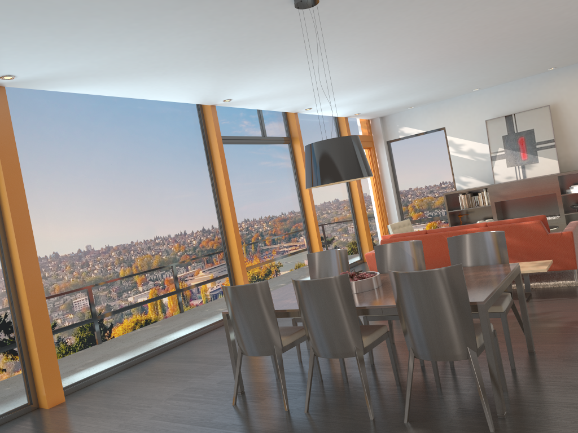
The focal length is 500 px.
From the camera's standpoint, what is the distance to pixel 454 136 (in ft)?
35.7

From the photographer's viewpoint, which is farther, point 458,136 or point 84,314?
point 458,136

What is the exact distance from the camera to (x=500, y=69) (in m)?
8.62

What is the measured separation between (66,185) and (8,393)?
2.16 metres

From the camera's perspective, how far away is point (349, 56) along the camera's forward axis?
240 inches

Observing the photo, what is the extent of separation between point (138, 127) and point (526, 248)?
4.99 m

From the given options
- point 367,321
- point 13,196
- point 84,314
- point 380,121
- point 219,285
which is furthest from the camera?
point 380,121

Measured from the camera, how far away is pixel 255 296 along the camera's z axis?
3.78 metres

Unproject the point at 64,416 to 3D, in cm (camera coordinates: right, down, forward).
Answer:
(-201, 183, 448)

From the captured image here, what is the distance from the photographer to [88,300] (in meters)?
5.50

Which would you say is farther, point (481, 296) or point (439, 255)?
point (439, 255)

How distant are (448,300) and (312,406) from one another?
1.40 m

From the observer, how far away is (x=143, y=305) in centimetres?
607

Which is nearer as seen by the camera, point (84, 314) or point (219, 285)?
point (84, 314)

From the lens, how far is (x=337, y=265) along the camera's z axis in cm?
508

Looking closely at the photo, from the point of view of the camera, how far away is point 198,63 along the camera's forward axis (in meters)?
5.30

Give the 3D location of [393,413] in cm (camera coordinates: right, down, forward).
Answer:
(69, 134, 333)

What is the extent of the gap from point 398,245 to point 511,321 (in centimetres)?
134

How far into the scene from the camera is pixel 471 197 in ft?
33.8

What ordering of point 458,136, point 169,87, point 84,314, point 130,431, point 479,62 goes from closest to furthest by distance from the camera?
point 130,431 → point 84,314 → point 169,87 → point 479,62 → point 458,136

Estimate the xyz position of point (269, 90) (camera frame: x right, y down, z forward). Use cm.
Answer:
(-27, -172, 706)

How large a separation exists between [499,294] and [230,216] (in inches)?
182

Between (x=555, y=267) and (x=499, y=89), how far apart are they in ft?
18.5
